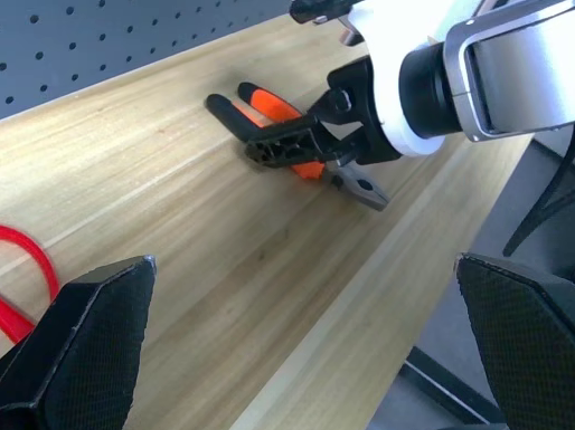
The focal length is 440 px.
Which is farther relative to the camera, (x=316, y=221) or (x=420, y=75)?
(x=316, y=221)

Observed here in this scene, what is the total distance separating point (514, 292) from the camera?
8.3 cm

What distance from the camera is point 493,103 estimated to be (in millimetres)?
209

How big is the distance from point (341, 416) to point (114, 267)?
0.178m

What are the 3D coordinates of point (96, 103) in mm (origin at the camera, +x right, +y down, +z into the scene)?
(-135, -79, 308)

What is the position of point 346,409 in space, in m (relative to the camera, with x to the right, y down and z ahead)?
(0.031, 0.103, 0.231)

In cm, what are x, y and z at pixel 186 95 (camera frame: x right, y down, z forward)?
(-7.9, -9.3, 34.3)

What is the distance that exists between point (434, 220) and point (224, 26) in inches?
9.84

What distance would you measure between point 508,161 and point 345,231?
0.228 metres

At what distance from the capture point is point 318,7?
0.214 meters

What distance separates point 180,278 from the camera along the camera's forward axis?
0.245 meters

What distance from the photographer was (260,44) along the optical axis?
0.422m

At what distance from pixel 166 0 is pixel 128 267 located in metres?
0.295

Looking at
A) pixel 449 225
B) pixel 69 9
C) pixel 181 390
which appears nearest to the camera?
pixel 181 390

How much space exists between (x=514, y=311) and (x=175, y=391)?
0.562 feet

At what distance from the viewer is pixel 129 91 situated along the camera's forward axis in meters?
0.326

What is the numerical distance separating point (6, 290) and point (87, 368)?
17.8 centimetres

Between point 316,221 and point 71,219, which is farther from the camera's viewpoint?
point 316,221

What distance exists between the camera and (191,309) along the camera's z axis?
235 mm

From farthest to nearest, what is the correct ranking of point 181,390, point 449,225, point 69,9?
point 449,225, point 69,9, point 181,390

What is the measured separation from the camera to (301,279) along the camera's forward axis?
0.271 metres

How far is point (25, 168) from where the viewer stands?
10.06 inches

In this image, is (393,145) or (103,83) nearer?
(393,145)
